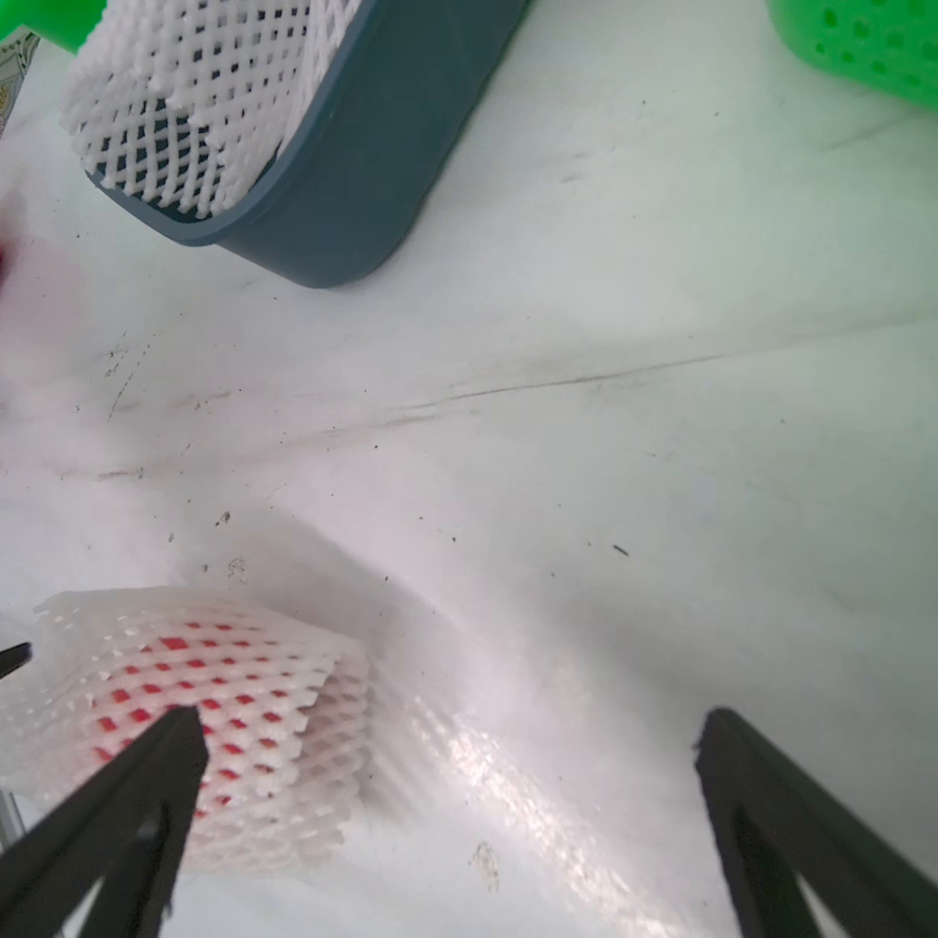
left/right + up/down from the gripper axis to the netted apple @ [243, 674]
6.5 centimetres to the left; 4.3 centimetres down

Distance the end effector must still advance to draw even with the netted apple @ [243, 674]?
5.4 centimetres

